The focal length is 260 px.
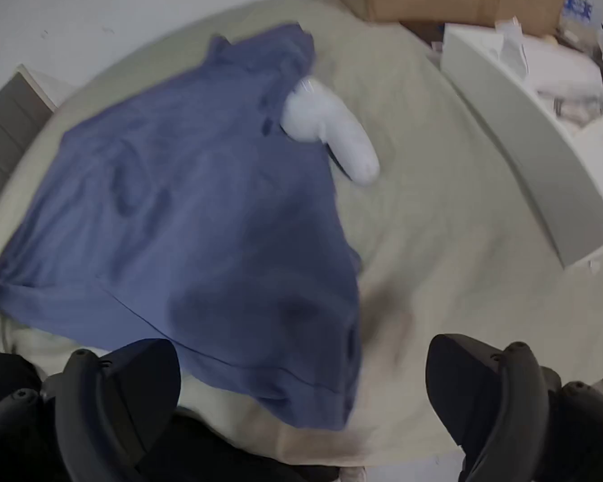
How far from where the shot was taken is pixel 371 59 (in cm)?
28.1

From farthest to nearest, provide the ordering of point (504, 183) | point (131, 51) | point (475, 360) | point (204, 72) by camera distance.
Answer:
point (131, 51) → point (204, 72) → point (504, 183) → point (475, 360)

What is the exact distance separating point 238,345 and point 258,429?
0.060 meters

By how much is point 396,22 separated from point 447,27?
229 mm

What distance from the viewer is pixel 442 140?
0.654ft

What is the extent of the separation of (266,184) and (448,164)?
15.7 cm

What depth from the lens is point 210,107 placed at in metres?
0.277

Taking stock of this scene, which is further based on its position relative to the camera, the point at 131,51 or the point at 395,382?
the point at 131,51

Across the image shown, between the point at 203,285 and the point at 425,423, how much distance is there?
176 mm

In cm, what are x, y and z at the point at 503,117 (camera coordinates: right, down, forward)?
(18.6, -10.9, 16.7)

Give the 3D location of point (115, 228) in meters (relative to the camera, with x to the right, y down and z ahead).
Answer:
(-0.189, -0.010, 0.216)

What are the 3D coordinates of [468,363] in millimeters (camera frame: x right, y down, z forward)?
(62, 46, 76)

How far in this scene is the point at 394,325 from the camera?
149 millimetres

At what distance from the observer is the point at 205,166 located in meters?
0.229

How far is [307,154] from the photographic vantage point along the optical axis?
219mm

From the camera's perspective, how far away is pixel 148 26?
0.671 m

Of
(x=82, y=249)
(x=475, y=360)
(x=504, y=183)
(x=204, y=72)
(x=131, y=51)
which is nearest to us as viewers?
(x=475, y=360)

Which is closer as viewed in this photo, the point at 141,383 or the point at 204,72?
the point at 141,383

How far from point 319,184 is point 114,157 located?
291mm

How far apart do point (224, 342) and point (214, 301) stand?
0.099ft

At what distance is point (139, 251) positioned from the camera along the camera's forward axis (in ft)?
0.666

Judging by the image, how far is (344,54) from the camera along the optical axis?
0.977ft

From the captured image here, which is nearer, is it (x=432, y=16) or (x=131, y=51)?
(x=432, y=16)
